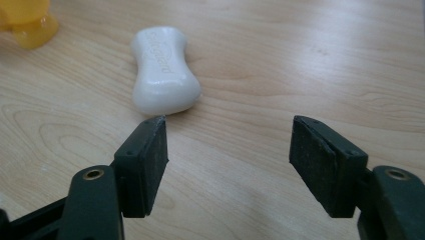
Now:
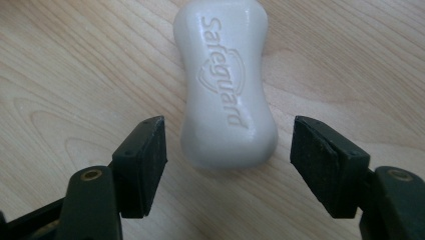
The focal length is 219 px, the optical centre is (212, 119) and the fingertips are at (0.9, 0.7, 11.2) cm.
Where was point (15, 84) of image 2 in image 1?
[7, 97]
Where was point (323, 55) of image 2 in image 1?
[226, 58]
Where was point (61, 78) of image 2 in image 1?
[46, 89]
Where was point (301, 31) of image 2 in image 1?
[210, 49]
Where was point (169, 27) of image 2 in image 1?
[129, 56]
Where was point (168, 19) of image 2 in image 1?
[128, 53]
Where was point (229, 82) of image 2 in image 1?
[162, 55]
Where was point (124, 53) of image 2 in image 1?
[97, 71]
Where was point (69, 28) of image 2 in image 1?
[59, 64]
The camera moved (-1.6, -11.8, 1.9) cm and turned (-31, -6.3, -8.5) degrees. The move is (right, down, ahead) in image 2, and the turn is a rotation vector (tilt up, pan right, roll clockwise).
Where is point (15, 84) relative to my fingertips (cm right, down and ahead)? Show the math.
Match in image 1: (7, 97)
Lens distortion: small
With the camera's turn undone = (7, 97) rotated by (31, 6.3, 8.5) degrees = (17, -71)
Parallax in y = -71 - 84 = -155 px
Pixels from centre = -71 - 119 = -190 px
Depth = (focal length * move down - pixels from centre * move ahead) / parallax = (219 * (-11.8) - (-190) * 1.9) / (-155) = (-2584.2 - (-361)) / (-155) = -2223.2 / (-155) = 14.3 cm
Right of the camera = (x - centre x) * depth / focal length = (15 - 212) * 14.3 / 219 = -12.9 cm
Down from the camera = (y - centre y) * depth / focal length = (84 - 119) * 14.3 / 219 = -2.3 cm
From the fingertips = (right, down, depth) - fingertips = (-12.9, -2.3, 14.3) - (0.9, 0.7, 11.2) = (-13.8, -3.0, 3.1) cm
If I closed now, would that point be between the fingertips? no
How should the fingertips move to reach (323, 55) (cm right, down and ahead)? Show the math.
Match in image 1: (226, 58)
Lens distortion: small
With the camera's turn undone = (226, 58) rotated by (31, 6.3, 8.5) degrees = (286, -108)
Parallax in y = -108 - 55 = -163 px
Pixels from centre = -108 - 119 = -227 px
Depth = (focal length * move down - pixels from centre * move ahead) / parallax = (219 * (-11.8) - (-227) * 1.9) / (-163) = (-2584.2 - (-431.3)) / (-163) = -2152.9 / (-163) = 13.2 cm
Right of the camera = (x - centre x) * depth / focal length = (323 - 212) * 13.2 / 219 = 6.7 cm
Down from the camera = (y - centre y) * depth / focal length = (55 - 119) * 13.2 / 219 = -3.9 cm
From the fingertips = (right, down, depth) - fingertips = (6.7, -3.9, 13.2) - (0.9, 0.7, 11.2) = (5.8, -4.6, 2.0) cm
If I closed now, would that point be between the fingertips? no
